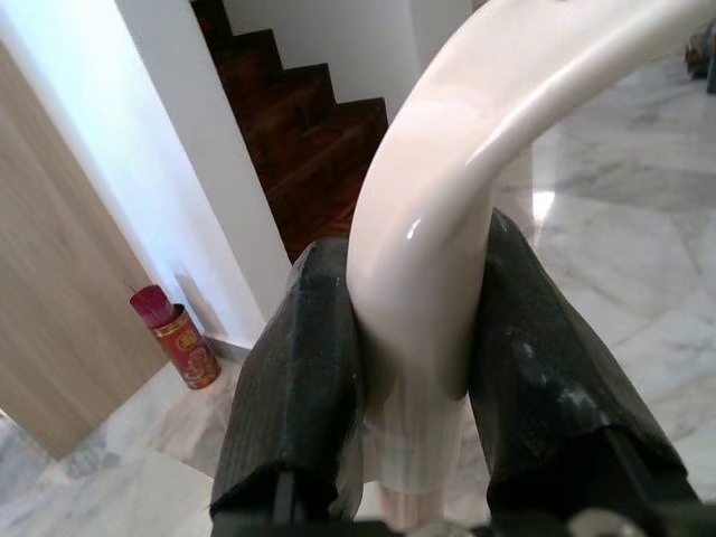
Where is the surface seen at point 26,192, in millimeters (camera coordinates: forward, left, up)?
(1016, 745, 148)

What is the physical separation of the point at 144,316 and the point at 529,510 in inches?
45.83

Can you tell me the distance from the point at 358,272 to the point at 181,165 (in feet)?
2.996

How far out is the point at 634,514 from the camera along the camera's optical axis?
77 mm

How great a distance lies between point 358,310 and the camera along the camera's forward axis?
67 millimetres

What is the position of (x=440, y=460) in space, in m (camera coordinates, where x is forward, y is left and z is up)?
(0.096, -0.017, -0.043)

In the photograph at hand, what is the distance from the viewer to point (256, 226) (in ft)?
3.346

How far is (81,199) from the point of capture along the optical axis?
1.117 metres

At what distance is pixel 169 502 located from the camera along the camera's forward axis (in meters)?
0.965

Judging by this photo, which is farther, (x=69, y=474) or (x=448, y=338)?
(x=69, y=474)

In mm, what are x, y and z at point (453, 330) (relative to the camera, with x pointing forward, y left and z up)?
(67, -14, -10)

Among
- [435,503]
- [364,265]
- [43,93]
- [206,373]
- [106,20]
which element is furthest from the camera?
[206,373]

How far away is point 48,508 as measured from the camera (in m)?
1.037

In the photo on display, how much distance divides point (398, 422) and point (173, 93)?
89.5cm

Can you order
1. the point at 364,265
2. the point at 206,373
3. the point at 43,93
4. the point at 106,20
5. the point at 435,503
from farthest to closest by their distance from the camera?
the point at 206,373, the point at 43,93, the point at 106,20, the point at 435,503, the point at 364,265

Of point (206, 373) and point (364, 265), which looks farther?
point (206, 373)

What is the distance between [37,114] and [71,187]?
0.171 meters

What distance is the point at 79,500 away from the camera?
1.033 metres

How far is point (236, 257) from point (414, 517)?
933 millimetres

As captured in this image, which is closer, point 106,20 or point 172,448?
point 106,20

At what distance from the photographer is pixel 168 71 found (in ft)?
2.702

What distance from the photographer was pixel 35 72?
0.959m
